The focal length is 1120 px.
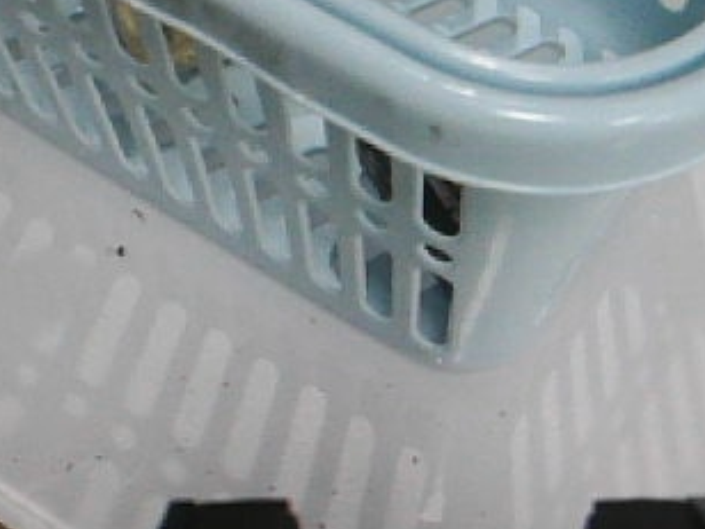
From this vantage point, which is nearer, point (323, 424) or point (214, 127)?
point (214, 127)

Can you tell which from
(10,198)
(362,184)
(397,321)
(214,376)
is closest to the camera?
(362,184)

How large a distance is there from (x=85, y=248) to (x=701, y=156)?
0.244m

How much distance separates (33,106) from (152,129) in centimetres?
5.2

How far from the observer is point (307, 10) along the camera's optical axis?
0.683ft

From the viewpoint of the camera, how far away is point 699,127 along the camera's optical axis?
0.204m

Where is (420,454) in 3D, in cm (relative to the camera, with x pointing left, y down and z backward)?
(-2.2, 6.2, -36.3)

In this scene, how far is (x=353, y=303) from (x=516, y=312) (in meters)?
0.059

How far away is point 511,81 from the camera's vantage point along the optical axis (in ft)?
0.660

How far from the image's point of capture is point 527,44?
0.438 metres

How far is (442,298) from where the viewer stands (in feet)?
1.126

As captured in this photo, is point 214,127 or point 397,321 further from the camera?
point 397,321

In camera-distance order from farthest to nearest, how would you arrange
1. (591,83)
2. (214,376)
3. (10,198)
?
(10,198) > (214,376) > (591,83)

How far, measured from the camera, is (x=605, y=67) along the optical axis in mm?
204

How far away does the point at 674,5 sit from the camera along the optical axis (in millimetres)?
414

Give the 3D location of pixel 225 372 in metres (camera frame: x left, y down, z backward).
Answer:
(0.042, 0.036, -0.376)

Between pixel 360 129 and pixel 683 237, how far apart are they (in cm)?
22.2

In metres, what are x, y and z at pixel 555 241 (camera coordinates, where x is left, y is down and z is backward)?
(-0.051, -0.006, -0.280)

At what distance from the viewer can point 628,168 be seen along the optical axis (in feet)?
0.681

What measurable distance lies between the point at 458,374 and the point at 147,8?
0.605 feet

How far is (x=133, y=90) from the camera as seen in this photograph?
32.6 centimetres

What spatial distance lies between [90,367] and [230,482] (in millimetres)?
62
